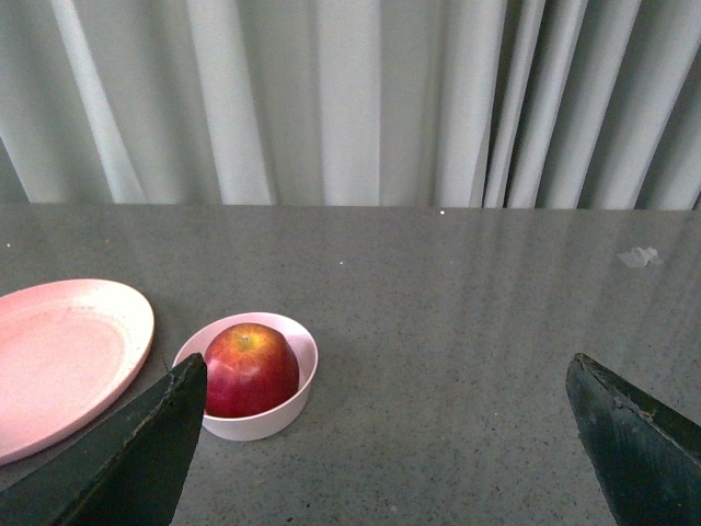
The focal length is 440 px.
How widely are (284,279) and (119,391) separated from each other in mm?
224

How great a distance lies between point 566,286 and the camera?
534mm

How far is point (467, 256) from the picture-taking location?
591mm

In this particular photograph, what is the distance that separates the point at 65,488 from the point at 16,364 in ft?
1.50

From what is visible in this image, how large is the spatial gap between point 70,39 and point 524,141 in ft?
2.14

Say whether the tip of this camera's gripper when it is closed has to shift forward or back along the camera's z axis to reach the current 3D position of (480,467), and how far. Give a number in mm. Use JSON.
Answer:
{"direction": "forward", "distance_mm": 233}

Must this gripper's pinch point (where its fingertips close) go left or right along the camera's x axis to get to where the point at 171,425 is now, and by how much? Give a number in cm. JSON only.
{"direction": "left", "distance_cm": 4.2}

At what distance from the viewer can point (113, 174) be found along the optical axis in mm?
721

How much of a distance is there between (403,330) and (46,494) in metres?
0.42

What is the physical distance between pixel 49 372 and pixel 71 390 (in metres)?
0.04

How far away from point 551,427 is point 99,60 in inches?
27.77

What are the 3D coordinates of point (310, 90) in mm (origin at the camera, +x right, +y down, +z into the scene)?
(-60, -265, 648)

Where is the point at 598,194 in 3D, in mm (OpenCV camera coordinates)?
(404, -120, 706)

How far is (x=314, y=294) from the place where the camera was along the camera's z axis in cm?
51.9

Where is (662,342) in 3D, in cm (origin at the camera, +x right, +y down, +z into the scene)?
(32.4, 7.7, 45.0)

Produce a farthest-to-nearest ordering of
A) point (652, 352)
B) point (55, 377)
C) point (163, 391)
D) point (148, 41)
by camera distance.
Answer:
point (148, 41) → point (652, 352) → point (55, 377) → point (163, 391)

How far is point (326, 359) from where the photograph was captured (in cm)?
42.8

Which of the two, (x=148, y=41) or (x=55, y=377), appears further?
(x=148, y=41)

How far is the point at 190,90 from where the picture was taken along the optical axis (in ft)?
2.17

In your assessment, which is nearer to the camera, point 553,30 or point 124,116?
point 553,30

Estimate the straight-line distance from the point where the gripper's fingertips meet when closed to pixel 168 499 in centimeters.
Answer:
5.1

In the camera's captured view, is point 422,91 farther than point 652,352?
Yes

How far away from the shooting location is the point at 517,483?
0.32 metres

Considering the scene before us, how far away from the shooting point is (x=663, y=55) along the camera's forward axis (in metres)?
0.57

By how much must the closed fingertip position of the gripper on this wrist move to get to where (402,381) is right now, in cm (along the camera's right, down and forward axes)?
(4.0, 8.3, 30.5)

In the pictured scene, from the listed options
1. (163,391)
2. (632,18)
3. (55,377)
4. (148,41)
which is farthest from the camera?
(148,41)

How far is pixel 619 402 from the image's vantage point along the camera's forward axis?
0.08 m
